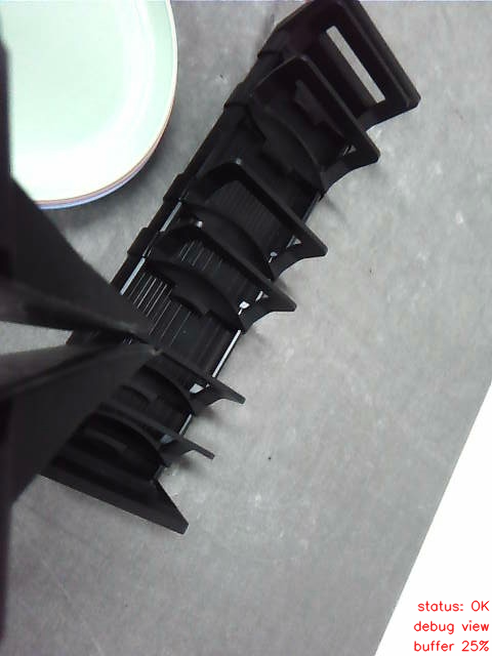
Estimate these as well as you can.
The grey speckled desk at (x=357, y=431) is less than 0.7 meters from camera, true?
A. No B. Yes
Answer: B.
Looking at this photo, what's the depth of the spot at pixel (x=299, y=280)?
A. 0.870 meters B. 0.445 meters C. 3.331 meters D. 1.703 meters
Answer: B.
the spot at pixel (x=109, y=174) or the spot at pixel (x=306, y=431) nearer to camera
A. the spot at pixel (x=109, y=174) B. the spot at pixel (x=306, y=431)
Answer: A.
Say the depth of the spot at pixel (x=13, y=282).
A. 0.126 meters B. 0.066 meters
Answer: B.
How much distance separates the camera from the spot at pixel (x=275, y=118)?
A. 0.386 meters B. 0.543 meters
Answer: A.
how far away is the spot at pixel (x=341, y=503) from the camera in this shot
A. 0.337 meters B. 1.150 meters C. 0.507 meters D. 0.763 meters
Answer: C.
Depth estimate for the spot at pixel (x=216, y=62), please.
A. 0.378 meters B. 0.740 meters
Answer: A.
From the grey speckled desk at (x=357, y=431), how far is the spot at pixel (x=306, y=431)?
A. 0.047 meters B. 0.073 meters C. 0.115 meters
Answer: B.
